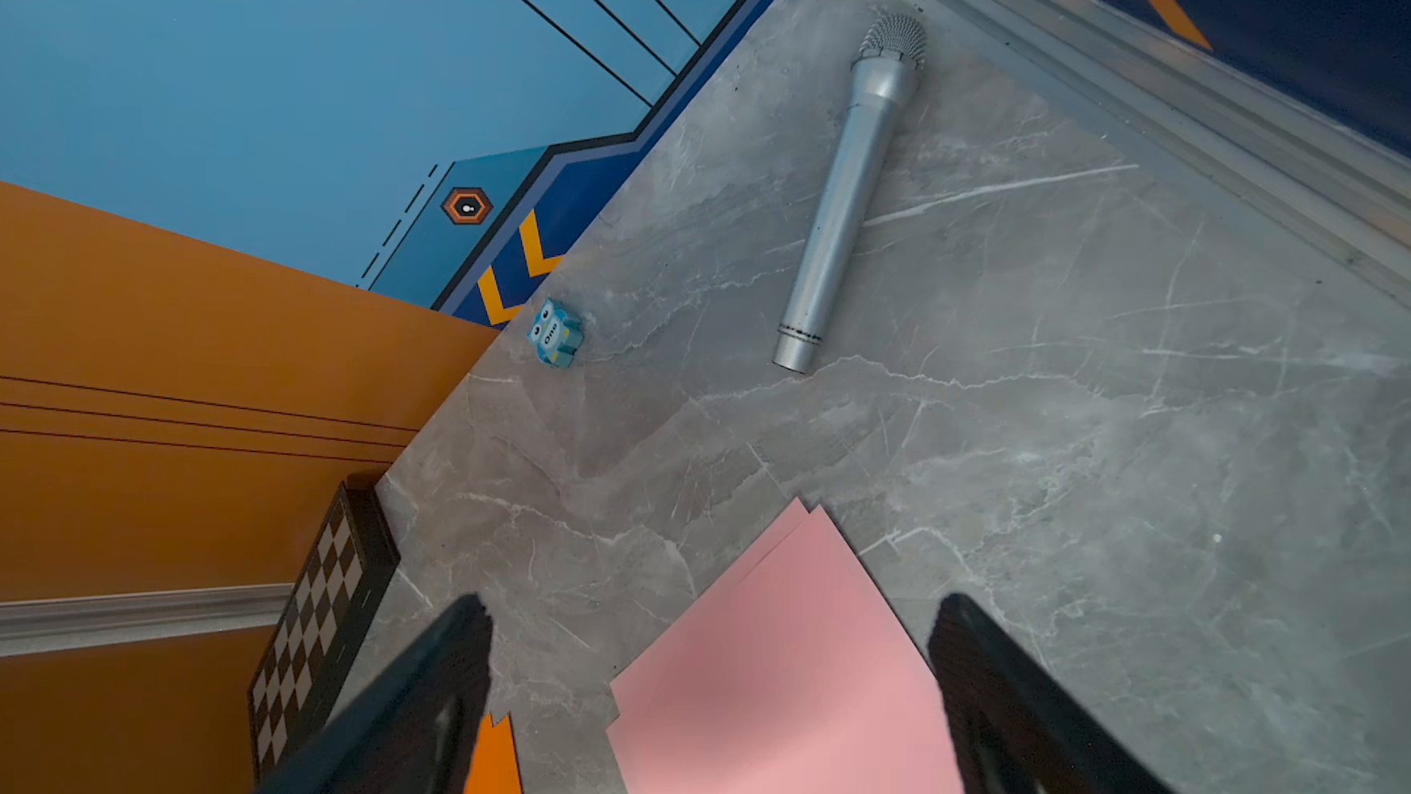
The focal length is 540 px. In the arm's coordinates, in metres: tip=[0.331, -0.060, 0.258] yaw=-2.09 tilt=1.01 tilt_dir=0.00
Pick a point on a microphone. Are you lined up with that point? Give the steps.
Microphone: pixel (849, 199)
Where the gripper would land if lowered straight down: (1008, 570)
Error right in the picture ≈ -0.056 m
Error up in the picture ≈ 0.215 m
Picture right, in the arm's axes = (cos(yaw), sin(yaw)) = (cos(-2.09), sin(-2.09)) = (-0.496, -0.868)
Picture up, in the arm's axes = (-sin(yaw), cos(yaw)) = (0.868, -0.496)
Move = error right * picture right + error up * picture up = -0.056 * (-0.496, -0.868) + 0.215 * (0.868, -0.496) = (0.214, -0.058) m
New position = tip + move = (0.331, -0.060) + (0.214, -0.058) = (0.545, -0.118) m
Distance to move = sqrt(0.214^2 + (-0.058)^2) = 0.222 m
Lined up (within 0.02 m)? 0.222 >= 0.02, so no
